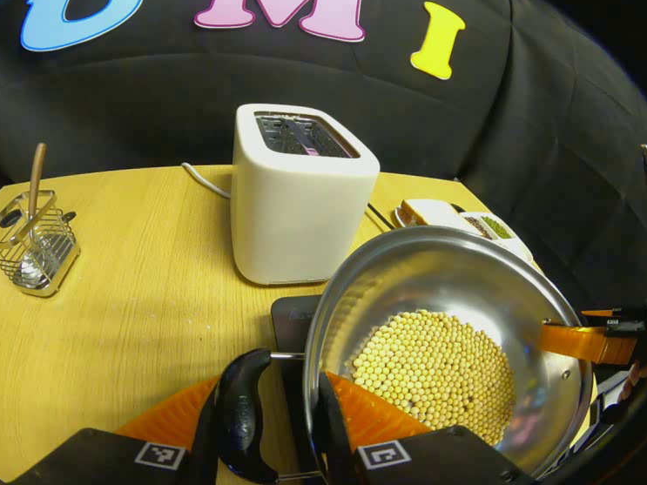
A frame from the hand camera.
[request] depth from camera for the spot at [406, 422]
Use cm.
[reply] 8.3 centimeters
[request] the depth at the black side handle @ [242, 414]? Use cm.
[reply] 9.1 centimeters
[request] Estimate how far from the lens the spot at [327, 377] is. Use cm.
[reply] 12.6 centimeters
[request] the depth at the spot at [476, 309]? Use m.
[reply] 0.238 meters
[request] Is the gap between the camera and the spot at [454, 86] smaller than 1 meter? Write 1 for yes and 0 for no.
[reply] 1
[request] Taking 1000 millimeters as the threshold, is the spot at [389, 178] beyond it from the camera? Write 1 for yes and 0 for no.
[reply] 0
